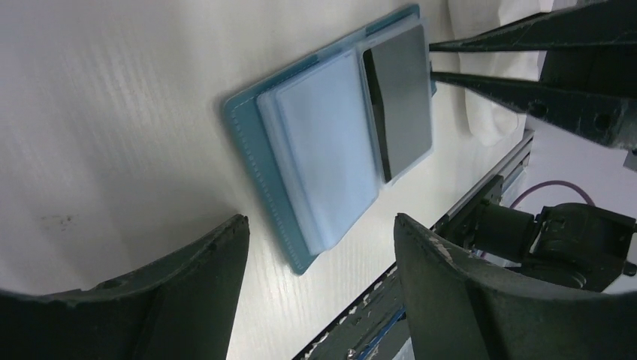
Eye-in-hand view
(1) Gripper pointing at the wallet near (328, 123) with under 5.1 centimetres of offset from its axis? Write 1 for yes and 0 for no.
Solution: 1
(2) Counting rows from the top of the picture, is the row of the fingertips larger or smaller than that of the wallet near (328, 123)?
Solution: larger
